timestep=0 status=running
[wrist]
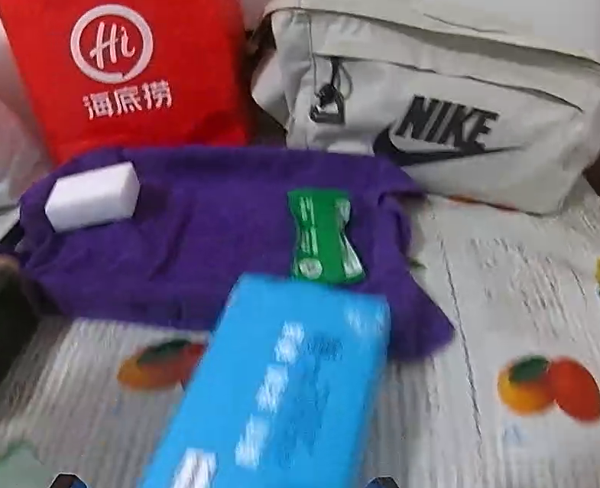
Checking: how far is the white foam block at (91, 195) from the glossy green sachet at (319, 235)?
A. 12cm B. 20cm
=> B
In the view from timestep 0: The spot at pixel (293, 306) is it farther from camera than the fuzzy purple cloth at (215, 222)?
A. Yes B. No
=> B
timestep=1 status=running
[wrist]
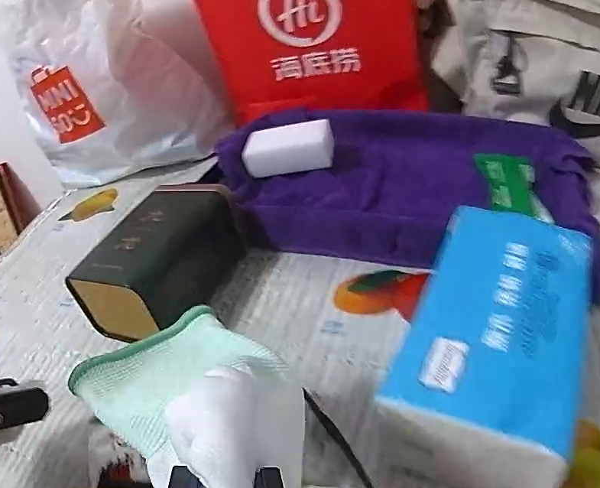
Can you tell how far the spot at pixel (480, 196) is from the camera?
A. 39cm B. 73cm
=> A
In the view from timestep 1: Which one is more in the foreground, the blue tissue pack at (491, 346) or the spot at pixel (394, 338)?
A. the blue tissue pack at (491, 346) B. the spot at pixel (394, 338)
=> A
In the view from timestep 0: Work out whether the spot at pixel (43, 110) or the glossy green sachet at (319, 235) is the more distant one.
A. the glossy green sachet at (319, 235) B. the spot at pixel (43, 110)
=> B
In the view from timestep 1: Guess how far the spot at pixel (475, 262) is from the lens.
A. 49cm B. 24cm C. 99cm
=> B
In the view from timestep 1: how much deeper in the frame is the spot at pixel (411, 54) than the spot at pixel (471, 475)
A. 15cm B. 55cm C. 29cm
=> C
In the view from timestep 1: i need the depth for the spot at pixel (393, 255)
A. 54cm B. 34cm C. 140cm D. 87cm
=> B
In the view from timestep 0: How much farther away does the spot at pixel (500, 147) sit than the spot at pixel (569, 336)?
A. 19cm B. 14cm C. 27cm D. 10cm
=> D
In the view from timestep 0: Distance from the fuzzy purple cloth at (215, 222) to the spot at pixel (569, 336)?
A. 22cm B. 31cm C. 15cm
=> B
